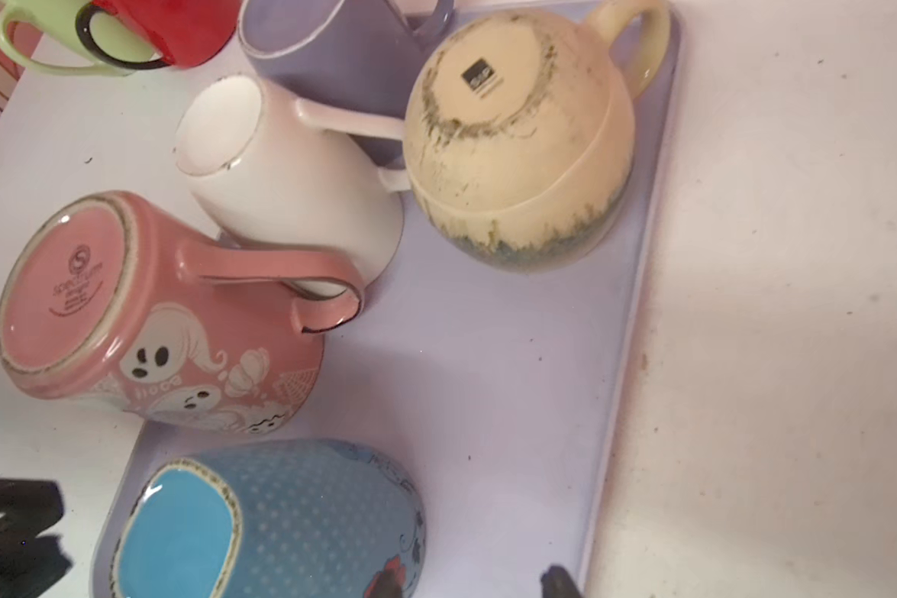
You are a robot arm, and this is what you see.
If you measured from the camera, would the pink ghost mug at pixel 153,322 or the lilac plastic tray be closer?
the pink ghost mug
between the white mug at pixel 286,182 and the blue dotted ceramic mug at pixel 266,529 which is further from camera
the white mug
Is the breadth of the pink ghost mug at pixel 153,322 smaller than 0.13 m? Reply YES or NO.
YES
